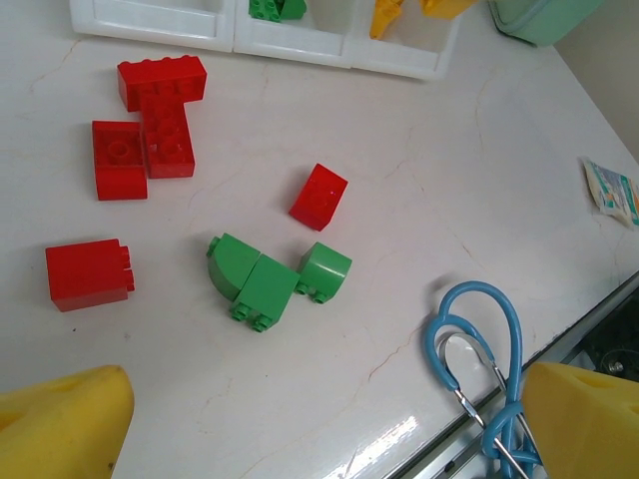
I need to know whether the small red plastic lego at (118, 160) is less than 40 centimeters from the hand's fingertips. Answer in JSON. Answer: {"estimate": true}
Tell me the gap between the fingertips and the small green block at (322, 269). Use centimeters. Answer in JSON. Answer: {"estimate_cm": 19.7}
